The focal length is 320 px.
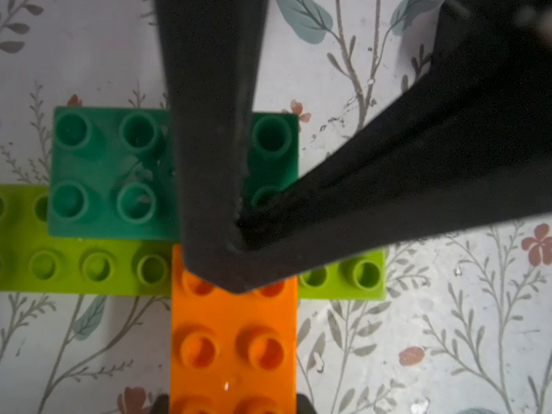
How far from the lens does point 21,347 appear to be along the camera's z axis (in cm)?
10.0

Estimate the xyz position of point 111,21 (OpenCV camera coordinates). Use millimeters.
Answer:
(-60, -63, 115)

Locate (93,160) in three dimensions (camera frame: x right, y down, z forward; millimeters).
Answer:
(-43, -10, 71)

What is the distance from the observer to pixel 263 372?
7.5 cm

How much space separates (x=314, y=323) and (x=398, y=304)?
31mm

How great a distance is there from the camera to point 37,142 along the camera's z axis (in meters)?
0.11

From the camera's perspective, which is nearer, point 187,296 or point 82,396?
point 187,296

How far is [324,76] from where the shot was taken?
0.12m

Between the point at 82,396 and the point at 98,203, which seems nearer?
the point at 98,203

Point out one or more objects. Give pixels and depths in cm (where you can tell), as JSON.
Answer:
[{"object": "dark green brick", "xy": [107, 172]}, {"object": "orange brick", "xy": [231, 366], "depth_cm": 7.5}]

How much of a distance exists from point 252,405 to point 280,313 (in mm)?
21

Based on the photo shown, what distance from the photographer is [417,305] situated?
122 millimetres

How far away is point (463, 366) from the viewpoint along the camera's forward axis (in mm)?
122

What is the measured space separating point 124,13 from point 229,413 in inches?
5.02

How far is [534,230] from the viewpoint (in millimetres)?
131

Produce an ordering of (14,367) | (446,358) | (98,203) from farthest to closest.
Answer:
(446,358), (14,367), (98,203)

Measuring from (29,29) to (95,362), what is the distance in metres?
0.12

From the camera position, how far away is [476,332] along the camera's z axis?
0.12 m
